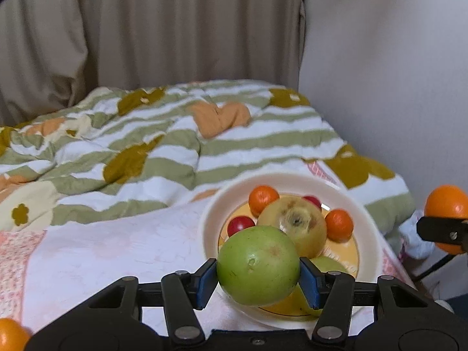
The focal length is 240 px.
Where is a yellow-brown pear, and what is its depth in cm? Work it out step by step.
Position in the image: (296, 227)
Opposite edges: (270, 204), (325, 243)
Span in the image = √((325 - 270)² + (243 - 204)²) = 67 px
Real span ≈ 6.5 cm
Depth = focal length · real span / span in the image = 240 · 6.5 / 67 = 23.3 cm
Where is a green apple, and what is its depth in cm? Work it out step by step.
Position in the image: (258, 269)
Opposite edges: (216, 272), (299, 260)
Span in the image = √((299 - 216)² + (272 - 260)²) = 84 px
Real span ≈ 4.6 cm
Depth = focal length · real span / span in the image = 240 · 4.6 / 84 = 13.1 cm
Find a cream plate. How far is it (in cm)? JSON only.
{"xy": [365, 222], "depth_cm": 27.0}
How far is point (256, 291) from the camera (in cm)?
12.1
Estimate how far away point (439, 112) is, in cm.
52.1
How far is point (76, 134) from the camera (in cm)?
69.8
